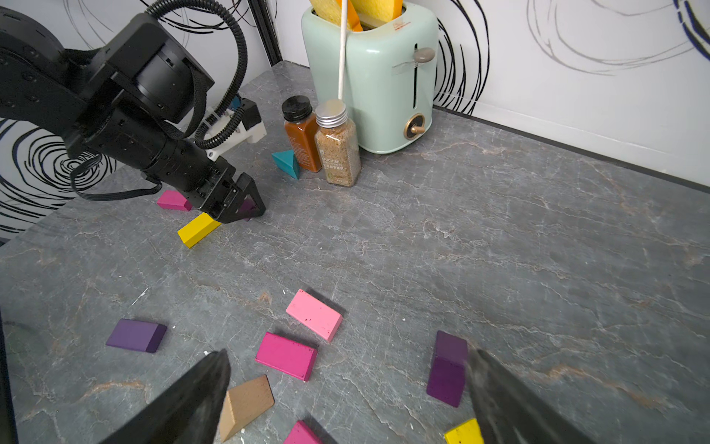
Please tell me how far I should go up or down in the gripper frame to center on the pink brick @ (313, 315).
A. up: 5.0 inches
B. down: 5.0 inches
B
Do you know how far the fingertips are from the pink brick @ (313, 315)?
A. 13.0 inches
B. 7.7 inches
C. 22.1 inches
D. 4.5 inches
B
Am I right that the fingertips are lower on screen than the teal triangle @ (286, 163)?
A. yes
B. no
A
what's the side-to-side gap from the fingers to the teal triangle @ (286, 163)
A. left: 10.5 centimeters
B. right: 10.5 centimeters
A
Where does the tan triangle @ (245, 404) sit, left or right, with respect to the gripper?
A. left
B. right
A
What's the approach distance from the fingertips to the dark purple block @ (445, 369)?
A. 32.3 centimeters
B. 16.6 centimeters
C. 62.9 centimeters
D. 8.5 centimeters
D
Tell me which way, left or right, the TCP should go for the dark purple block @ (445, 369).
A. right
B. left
A
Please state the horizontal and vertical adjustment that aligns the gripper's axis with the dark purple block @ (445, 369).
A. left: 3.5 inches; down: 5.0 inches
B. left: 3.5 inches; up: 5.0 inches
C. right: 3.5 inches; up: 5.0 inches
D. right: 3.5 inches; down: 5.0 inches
D
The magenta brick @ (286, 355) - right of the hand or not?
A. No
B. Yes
A
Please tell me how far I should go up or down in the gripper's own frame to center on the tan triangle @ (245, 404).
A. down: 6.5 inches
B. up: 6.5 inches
A
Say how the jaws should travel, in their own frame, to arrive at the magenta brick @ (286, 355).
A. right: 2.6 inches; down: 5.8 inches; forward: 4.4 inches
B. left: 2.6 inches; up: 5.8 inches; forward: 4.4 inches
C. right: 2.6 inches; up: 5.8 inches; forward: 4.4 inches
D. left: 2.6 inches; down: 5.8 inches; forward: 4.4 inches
D
